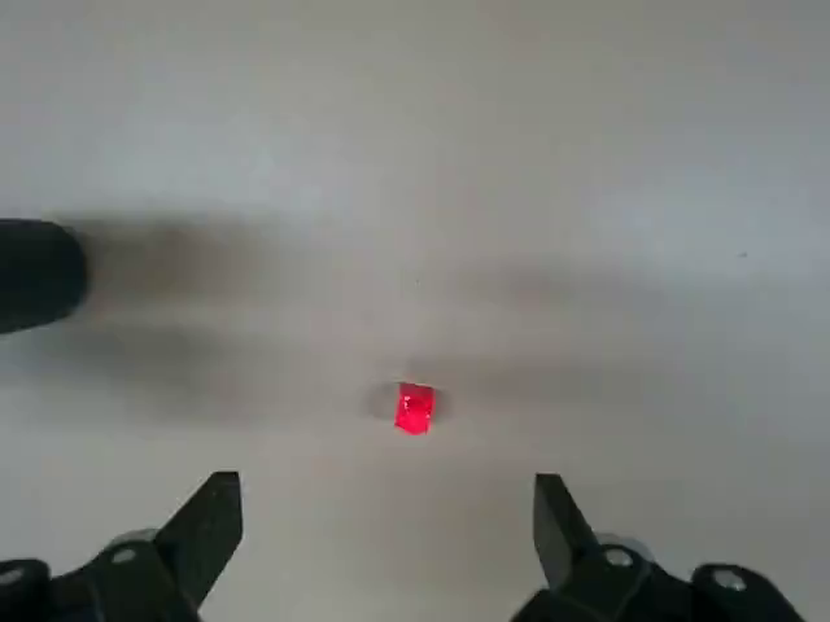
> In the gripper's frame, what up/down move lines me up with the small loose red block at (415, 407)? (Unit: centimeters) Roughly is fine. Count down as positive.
6
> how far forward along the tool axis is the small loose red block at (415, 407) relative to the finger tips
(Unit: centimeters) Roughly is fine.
26
